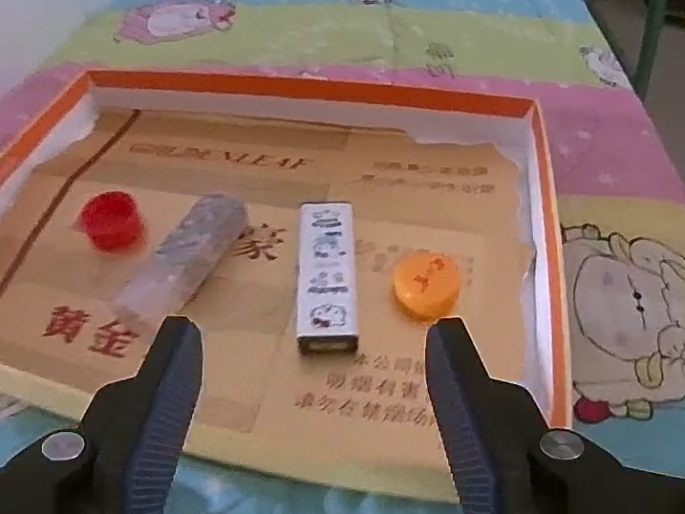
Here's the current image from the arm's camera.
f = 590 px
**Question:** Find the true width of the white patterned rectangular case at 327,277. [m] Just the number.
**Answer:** 0.025

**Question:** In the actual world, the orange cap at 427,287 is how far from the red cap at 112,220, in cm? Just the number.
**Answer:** 15.8

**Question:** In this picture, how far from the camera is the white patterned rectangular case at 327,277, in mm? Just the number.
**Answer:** 252

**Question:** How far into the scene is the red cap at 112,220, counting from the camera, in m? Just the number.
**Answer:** 0.285

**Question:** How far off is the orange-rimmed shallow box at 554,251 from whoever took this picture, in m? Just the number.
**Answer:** 0.236

